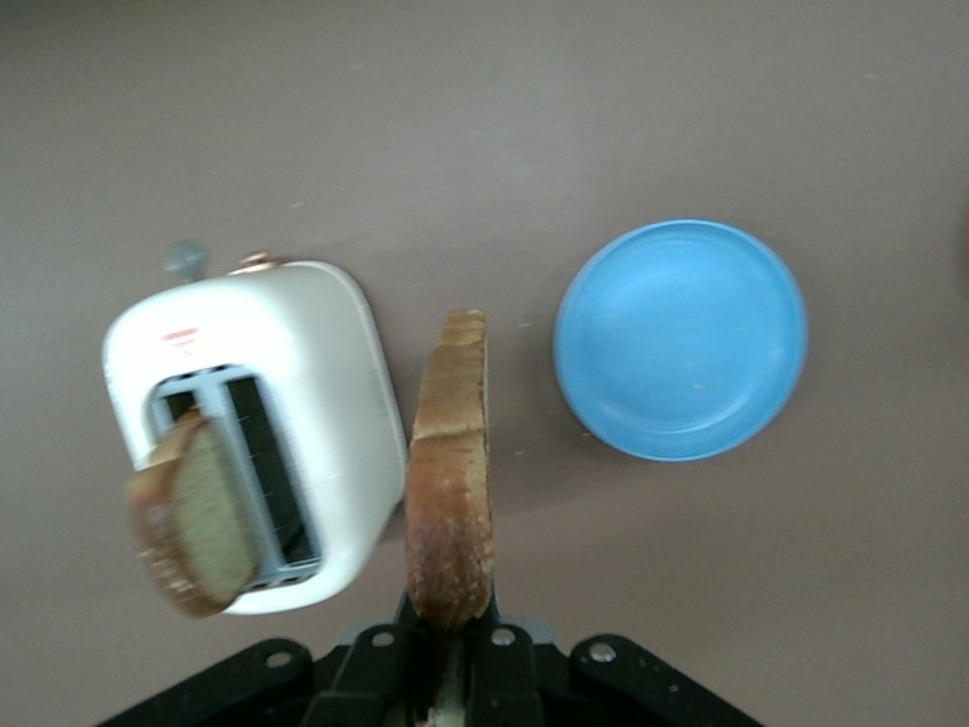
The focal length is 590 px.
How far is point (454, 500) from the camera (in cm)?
11.6
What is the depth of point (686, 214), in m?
0.474
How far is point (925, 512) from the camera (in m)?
0.520
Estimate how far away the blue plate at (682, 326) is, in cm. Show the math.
Real size ≈ 20.2 cm
Edges: (554, 340), (806, 340)
Size in the image = 806 - 554 = 252 px
Distance from the camera = focal length * real size / size in the image = 590 * 20.2 / 252 = 47.3 cm
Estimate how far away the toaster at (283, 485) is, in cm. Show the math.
Real size ≈ 21.3 cm
Edges: (214, 279), (321, 598)
Size in the image = sqrt((321 - 214)^2 + (598 - 279)^2) = 336 px
Distance from the camera = focal length * real size / size in the image = 590 * 21.3 / 336 = 37.4 cm
